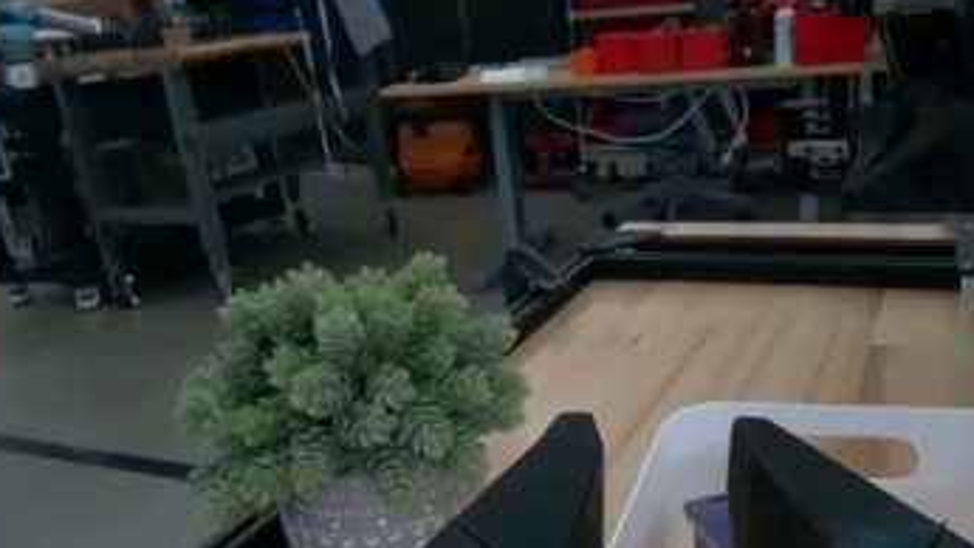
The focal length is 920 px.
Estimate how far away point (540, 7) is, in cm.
406.8
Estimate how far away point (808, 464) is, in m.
0.09
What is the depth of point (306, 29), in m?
3.69
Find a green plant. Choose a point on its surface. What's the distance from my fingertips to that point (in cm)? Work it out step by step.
Where the fingertips would meet: pixel (684, 469), depth ≈ 11.0 cm
Green plant: pixel (357, 382), depth ≈ 36.0 cm
Forward = object depth - fingertip depth = 36.0 - 11.0 = 25.0 cm
Right of the fingertips ≈ -10.5 cm
Down from the fingertips ≈ 1.0 cm
Distance = √(forward² + right² + down²) = √(25.0² + (-10.5)² + 1.0²) = 27.1 cm
